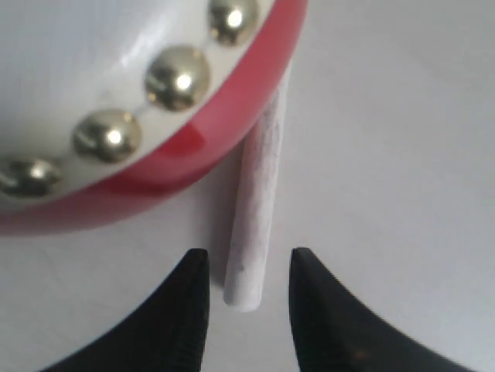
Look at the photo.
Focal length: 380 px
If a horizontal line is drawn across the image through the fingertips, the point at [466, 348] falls below it.
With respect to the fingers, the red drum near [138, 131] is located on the left.
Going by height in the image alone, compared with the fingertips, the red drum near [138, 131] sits higher.
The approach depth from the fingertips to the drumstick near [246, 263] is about 3.1 centimeters.
